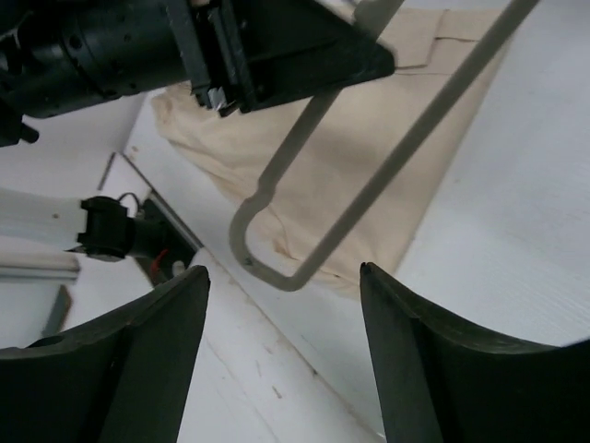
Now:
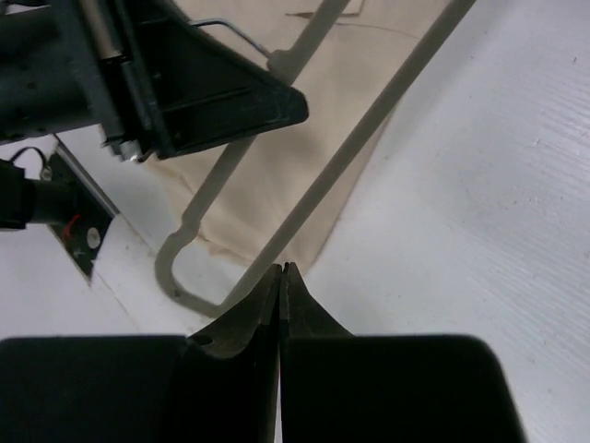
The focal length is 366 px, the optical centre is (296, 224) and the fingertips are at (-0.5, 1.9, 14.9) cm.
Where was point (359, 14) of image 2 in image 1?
[426, 65]
